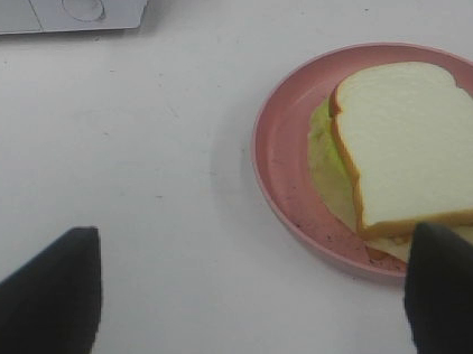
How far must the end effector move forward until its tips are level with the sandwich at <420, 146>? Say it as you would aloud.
Ten inches.
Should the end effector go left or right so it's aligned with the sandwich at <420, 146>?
Right.
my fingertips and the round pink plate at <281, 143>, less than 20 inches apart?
Yes.
